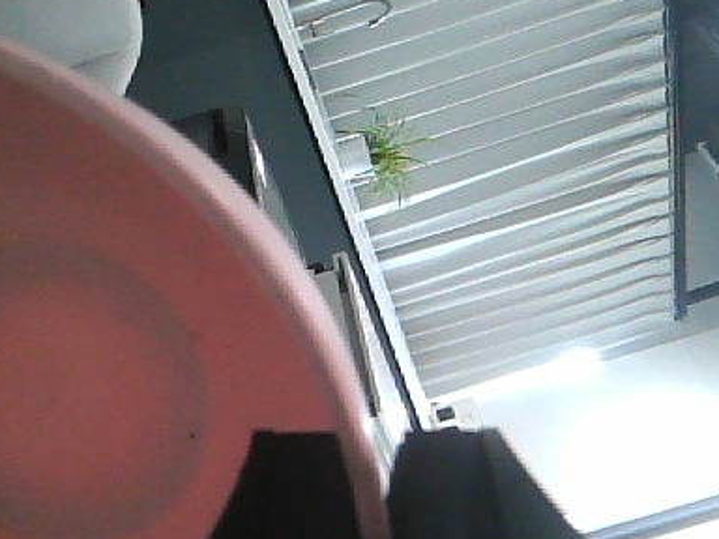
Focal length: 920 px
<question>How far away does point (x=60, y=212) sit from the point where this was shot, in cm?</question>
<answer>14.6</answer>
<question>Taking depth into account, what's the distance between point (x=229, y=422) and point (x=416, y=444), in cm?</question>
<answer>5.3</answer>
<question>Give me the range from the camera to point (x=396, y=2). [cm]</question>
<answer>349.4</answer>
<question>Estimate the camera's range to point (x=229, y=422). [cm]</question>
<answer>15.8</answer>
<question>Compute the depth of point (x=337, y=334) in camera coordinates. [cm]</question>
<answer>11.5</answer>
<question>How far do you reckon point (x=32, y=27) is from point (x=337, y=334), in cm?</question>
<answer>100.8</answer>
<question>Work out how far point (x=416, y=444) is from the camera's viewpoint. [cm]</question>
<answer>11.4</answer>
